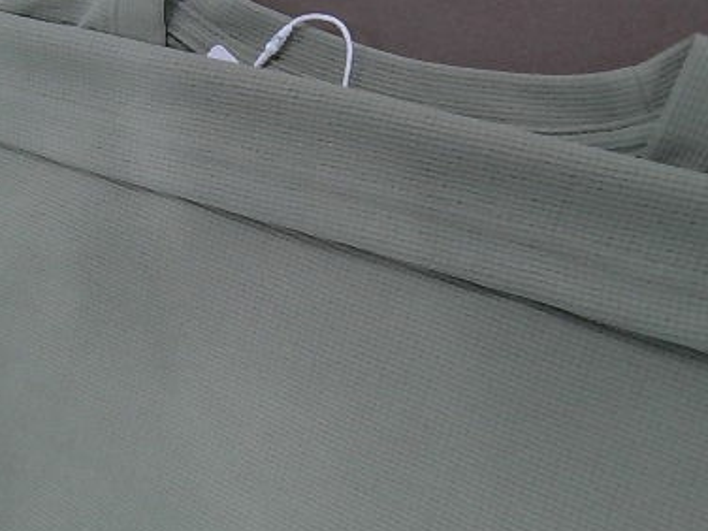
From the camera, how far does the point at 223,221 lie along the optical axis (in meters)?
0.295

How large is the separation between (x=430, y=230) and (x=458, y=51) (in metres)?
0.056

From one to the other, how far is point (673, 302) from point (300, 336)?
0.113 metres

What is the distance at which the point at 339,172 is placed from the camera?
28.1cm

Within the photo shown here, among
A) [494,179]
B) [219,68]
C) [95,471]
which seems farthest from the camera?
[95,471]

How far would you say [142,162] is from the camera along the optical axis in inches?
11.81

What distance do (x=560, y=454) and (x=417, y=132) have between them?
0.352 ft

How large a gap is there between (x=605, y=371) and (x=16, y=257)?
0.689 ft

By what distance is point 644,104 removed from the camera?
26.3 cm

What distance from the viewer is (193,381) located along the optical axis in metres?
0.301

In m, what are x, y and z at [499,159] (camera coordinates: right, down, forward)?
(0.043, -0.032, 0.264)

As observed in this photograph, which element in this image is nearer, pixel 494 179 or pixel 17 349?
pixel 494 179

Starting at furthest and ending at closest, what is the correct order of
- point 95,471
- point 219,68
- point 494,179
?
point 95,471 → point 219,68 → point 494,179

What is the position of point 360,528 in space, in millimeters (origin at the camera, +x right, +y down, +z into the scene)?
(2, 86, 288)

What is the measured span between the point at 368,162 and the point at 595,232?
0.233 feet

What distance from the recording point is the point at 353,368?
0.287m

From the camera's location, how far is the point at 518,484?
10.89 inches

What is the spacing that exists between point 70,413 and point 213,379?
60mm

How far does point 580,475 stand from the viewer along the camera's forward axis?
10.70 inches

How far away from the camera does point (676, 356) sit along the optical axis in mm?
265

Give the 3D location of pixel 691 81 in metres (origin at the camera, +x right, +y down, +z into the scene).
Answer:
(0.096, -0.052, 0.260)

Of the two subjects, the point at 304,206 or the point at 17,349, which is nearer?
the point at 304,206

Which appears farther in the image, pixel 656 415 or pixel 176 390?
pixel 176 390
